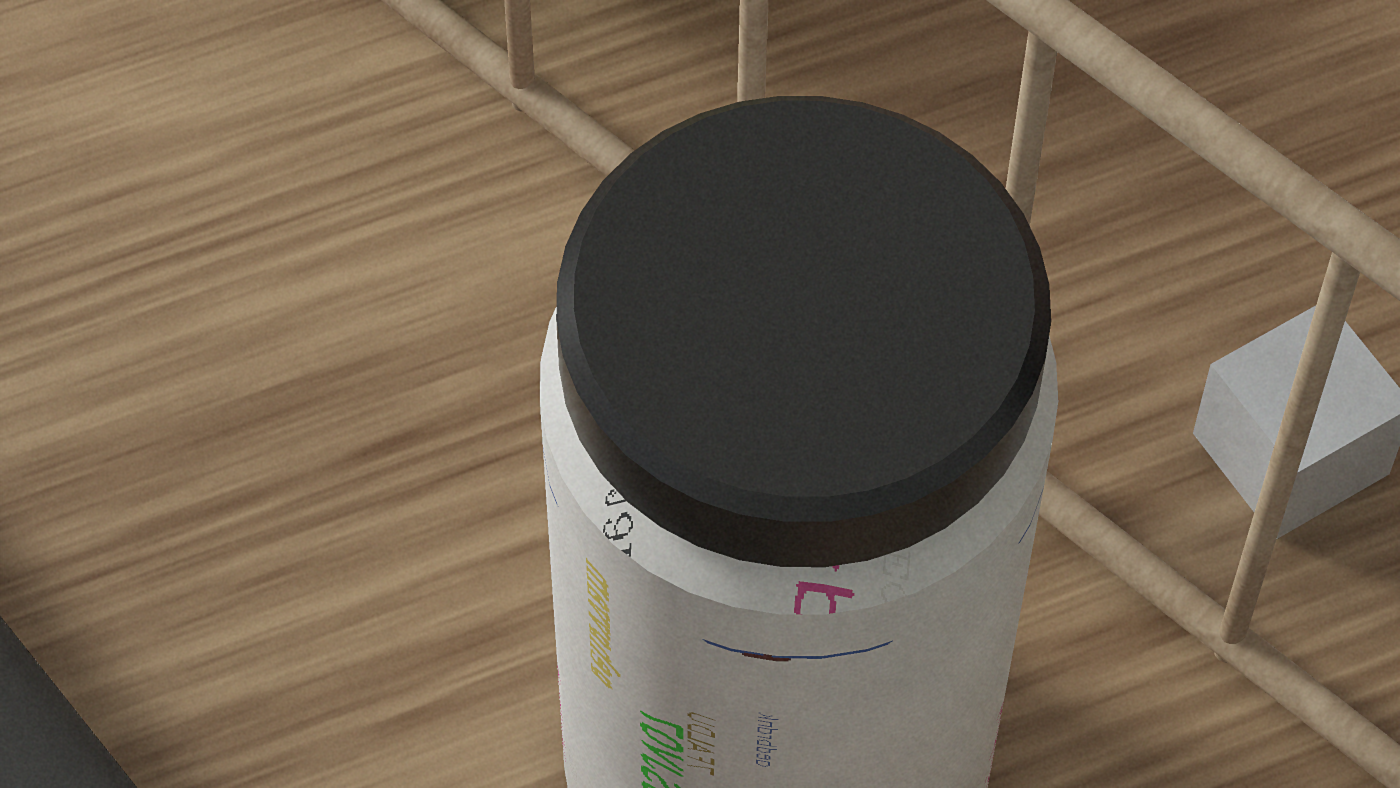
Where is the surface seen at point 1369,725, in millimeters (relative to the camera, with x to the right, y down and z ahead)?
(95, 47, 521)

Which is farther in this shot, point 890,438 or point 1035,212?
point 1035,212

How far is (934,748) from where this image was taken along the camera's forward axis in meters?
0.459

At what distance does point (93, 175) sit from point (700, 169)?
7.17 inches

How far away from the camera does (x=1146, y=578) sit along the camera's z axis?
0.532 metres

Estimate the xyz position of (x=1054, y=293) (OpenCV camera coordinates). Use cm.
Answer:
(5.4, -1.5, 56.2)

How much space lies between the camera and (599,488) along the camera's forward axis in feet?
1.365

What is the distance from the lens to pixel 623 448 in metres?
0.401

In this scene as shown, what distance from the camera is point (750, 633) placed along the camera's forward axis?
1.367ft

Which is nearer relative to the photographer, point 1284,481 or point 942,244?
point 942,244

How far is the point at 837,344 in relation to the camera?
0.405 metres

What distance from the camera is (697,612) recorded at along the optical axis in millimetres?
416

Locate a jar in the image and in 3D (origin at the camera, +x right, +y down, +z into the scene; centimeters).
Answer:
(793, 454), at (1.0, 0.7, 39.8)

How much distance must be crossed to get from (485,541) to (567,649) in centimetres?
8.0

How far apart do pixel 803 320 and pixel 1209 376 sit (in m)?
0.143

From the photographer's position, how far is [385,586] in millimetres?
537

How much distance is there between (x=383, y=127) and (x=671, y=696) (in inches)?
6.46

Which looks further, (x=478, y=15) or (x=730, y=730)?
(x=478, y=15)
